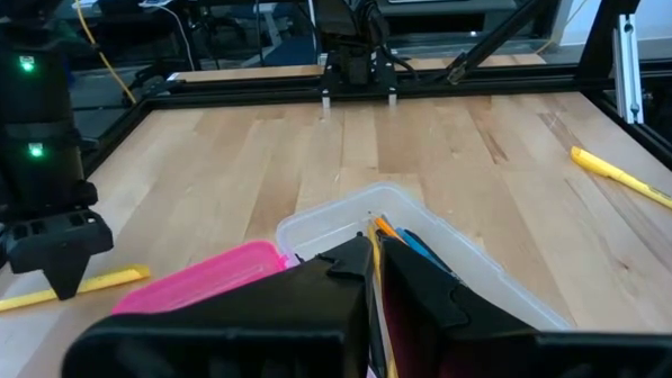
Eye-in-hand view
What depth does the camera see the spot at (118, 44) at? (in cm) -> 191.5 cm
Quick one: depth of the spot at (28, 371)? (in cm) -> 26.9 cm
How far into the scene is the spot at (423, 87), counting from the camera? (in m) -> 0.598 m
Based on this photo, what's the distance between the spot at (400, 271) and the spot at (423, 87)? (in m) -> 0.565 m
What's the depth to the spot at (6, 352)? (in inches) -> 11.1 in
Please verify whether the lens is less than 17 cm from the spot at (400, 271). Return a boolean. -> True
